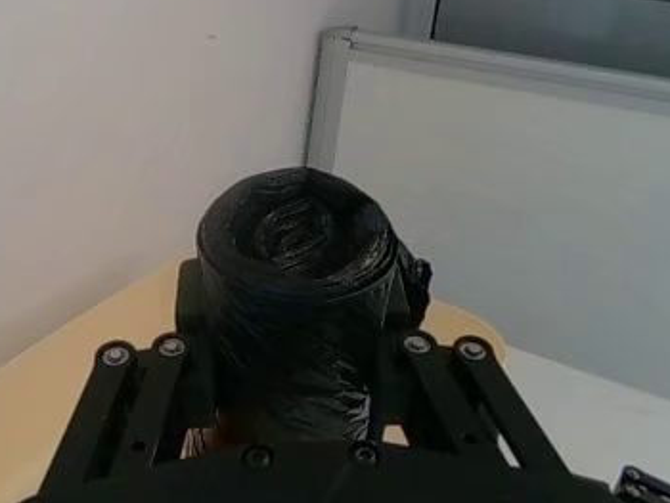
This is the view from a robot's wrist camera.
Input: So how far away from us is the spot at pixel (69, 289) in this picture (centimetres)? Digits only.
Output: 51
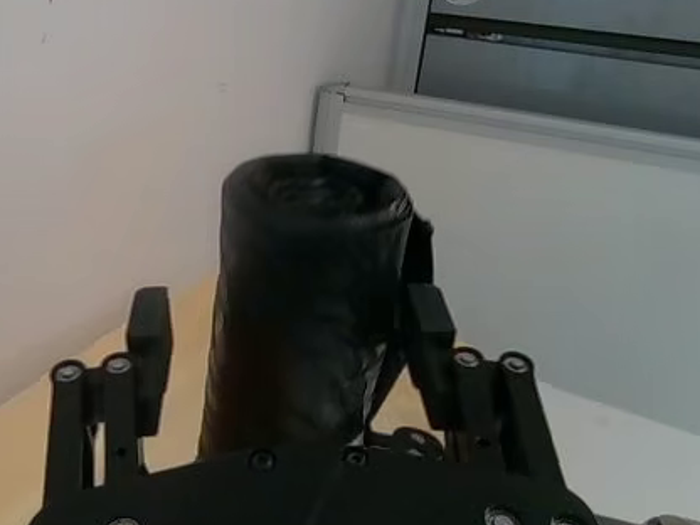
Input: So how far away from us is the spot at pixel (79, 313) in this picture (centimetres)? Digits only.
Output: 49
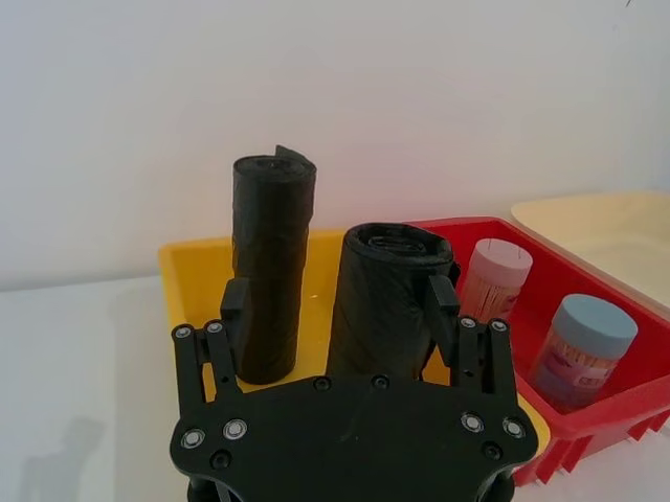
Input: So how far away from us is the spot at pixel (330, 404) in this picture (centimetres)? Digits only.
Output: 12
